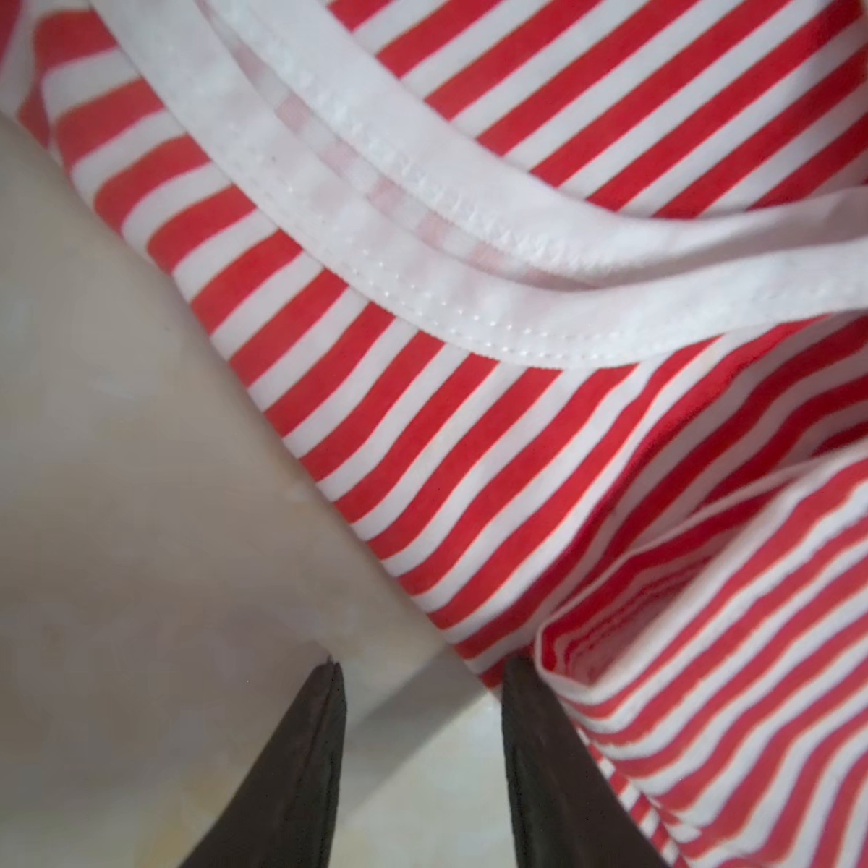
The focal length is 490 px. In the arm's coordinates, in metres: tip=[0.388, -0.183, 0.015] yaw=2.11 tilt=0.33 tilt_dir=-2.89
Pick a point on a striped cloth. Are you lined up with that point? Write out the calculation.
Striped cloth: at (775, 529)
Going straight down, the gripper lands at: (413, 687)
Gap right in the picture ≈ 0.058 m
Gap up in the picture ≈ 0.036 m
Picture right, in the arm's axes = (cos(yaw), sin(yaw)) = (cos(2.11), sin(2.11)) = (-0.513, 0.858)
Picture up, in the arm's axes = (-sin(yaw), cos(yaw)) = (-0.858, -0.513)
Move = gap right × picture right + gap up × picture up = 0.058 × (-0.513, 0.858) + 0.036 × (-0.858, -0.513) = (-0.061, 0.031) m
Goal = tip + move = (0.388, -0.183) + (-0.061, 0.031) = (0.327, -0.152) m
Distance to move = √((-0.061)² + 0.031²) = 0.068 m
Lined up (within 0.02 m)? 0.068 ≥ 0.02, so no
